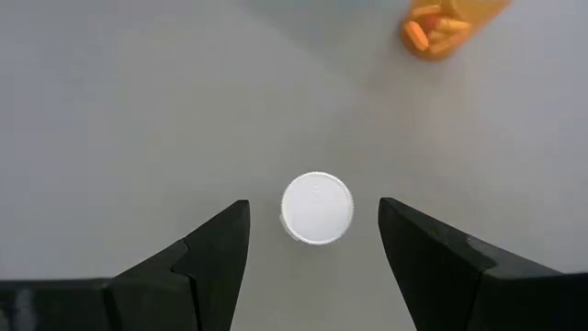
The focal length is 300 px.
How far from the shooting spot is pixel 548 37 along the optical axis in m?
0.178

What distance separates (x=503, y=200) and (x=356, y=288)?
0.095 m

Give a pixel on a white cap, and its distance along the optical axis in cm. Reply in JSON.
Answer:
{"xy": [316, 209], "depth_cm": 10.1}

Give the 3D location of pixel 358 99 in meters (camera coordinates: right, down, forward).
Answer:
(0.039, -0.038, 0.178)

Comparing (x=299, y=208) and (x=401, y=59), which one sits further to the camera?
(x=401, y=59)

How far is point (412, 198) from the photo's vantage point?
0.551 ft

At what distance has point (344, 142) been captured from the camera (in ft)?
0.573

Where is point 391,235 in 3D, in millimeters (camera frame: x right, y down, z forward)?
(33, 24, 99)

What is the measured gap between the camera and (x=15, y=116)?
7.29 inches

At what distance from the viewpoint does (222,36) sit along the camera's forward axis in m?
0.188

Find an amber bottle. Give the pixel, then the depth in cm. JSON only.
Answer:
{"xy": [441, 22], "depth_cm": 16.2}

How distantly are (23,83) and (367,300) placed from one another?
24.7 cm

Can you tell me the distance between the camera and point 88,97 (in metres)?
0.185

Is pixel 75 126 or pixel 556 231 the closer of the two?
pixel 556 231

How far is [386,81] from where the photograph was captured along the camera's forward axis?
0.179m

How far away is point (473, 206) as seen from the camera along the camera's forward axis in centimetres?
16.6

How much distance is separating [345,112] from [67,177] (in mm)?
171

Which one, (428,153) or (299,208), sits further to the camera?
(428,153)

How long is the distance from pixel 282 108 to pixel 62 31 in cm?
15.4
